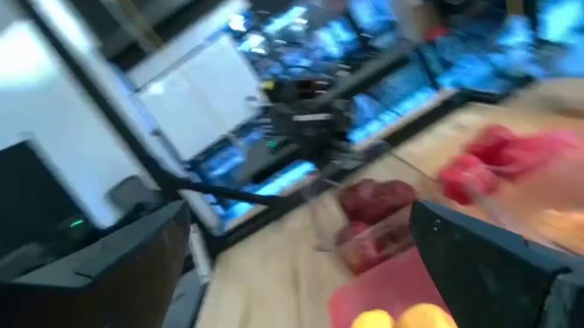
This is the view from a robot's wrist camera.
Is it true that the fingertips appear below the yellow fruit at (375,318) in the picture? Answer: no
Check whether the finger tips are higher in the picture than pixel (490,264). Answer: yes
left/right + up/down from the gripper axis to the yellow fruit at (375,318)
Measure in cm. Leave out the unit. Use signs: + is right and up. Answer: 9.0, -21.1
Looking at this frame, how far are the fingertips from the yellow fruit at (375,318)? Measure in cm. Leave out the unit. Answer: 27.4
